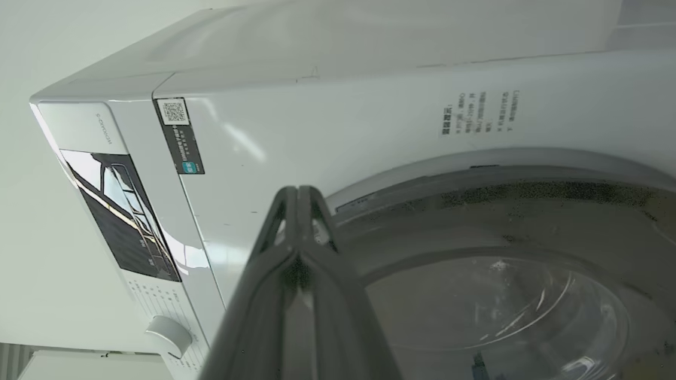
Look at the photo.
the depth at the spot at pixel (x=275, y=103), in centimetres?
26.5 cm
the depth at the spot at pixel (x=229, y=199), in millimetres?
316 mm
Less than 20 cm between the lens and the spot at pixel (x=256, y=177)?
No
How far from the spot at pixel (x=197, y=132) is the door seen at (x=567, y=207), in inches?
10.5 in
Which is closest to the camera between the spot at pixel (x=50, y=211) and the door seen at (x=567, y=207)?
The door seen at (x=567, y=207)
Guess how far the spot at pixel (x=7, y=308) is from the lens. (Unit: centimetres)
144.7 cm
